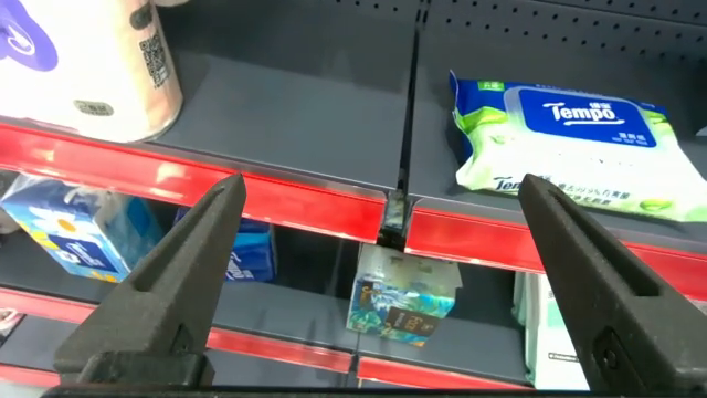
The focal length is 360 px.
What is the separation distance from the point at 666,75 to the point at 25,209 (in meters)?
0.84

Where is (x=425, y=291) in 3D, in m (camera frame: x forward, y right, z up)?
(0.463, 0.093, -0.120)

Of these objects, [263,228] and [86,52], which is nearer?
[86,52]

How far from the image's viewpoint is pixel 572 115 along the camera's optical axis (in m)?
0.28

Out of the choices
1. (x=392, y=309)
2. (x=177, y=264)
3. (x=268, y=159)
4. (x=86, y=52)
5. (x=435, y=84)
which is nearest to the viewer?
(x=177, y=264)

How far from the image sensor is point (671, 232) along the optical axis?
0.919 ft

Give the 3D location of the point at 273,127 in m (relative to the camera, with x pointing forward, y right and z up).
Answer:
(0.314, -0.069, 0.061)

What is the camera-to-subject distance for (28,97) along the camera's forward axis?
0.849 feet

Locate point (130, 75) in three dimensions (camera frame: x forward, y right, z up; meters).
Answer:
(0.246, -0.153, 0.084)

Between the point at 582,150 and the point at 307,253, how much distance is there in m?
0.52

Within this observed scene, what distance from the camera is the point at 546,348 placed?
56.6cm

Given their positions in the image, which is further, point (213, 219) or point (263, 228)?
point (263, 228)

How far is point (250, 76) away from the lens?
0.35m

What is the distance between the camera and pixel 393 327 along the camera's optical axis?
0.56 metres

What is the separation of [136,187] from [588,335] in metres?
0.32

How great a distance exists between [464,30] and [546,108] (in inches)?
8.44

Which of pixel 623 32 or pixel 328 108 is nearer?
pixel 328 108

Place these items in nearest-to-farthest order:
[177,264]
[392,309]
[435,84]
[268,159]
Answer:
1. [177,264]
2. [268,159]
3. [435,84]
4. [392,309]

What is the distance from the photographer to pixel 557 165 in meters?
0.26

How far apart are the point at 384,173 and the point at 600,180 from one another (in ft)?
0.52

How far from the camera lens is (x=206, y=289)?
3.61 inches

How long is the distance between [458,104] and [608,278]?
0.26 metres

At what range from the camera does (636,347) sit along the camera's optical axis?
6.9 cm
